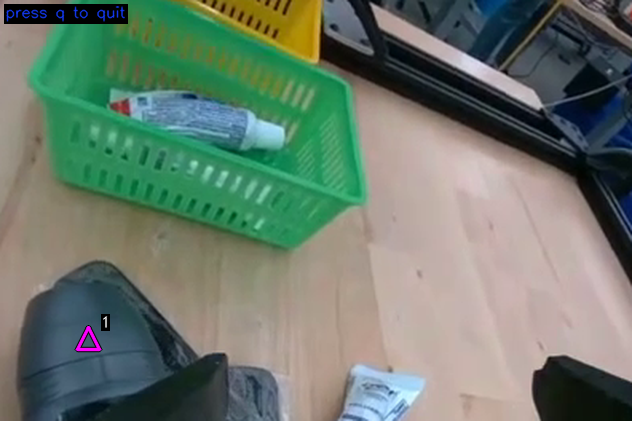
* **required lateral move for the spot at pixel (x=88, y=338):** left
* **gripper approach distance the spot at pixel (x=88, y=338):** 5.5 cm
